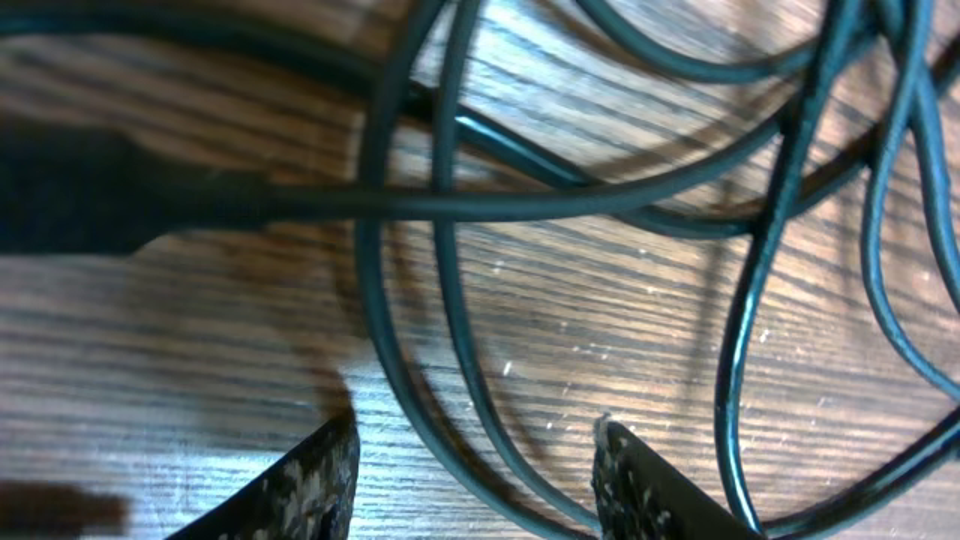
[request] Is the black plug at [98, 195] sitting left or right of the fingertips?
[reply] left
[request] Please report the distance between the lens and the black plug at [98, 195].
[reply] approximately 6.9 centimeters
